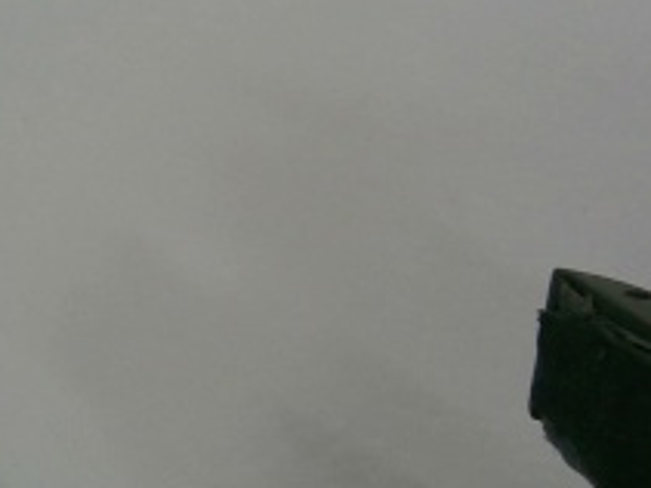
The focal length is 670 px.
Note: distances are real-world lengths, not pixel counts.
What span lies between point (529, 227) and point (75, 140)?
0.448ft

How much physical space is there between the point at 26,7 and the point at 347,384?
187 mm

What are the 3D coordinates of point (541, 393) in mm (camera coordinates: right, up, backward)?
(29, -21, -99)

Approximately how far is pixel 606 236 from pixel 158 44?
15.0 cm

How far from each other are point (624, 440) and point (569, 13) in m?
0.179

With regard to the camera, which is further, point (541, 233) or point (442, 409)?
point (541, 233)

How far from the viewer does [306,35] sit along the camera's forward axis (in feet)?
0.749

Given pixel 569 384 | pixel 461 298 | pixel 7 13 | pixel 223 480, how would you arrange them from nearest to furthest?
pixel 569 384 < pixel 223 480 < pixel 461 298 < pixel 7 13

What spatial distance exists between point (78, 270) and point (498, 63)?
142 millimetres

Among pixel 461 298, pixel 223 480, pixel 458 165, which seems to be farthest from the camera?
pixel 458 165

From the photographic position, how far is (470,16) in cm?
23.1

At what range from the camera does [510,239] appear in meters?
0.186

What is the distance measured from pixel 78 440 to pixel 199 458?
0.031m

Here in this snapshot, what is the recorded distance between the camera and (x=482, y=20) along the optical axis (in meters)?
0.230

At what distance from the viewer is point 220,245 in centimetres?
18.6

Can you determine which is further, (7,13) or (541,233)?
(7,13)

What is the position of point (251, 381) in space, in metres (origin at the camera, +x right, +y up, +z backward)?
(-0.019, -0.034, -0.165)

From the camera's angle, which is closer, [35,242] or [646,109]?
[35,242]

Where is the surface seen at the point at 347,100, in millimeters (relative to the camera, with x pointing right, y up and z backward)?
(6, 44, -213)

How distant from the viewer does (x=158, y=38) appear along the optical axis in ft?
0.755

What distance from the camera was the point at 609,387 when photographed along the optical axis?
3.38 inches

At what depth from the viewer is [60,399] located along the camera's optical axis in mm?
162

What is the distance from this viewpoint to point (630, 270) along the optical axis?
0.182 meters
